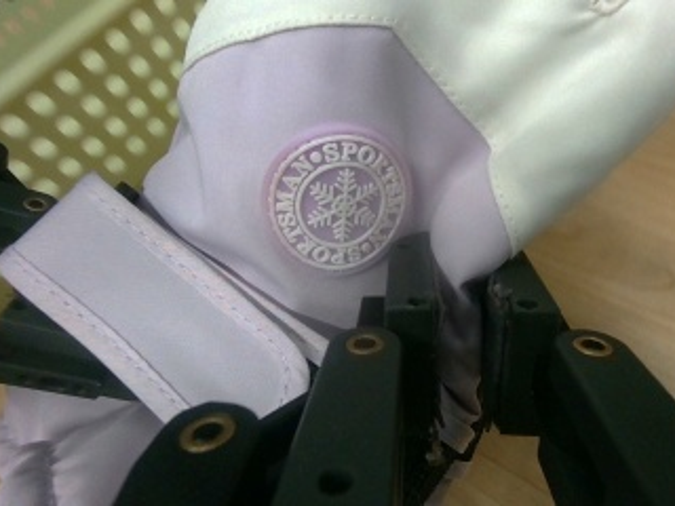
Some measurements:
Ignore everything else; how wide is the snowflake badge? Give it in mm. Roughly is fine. 27 millimeters
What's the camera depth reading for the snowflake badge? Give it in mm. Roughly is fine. 89 millimeters
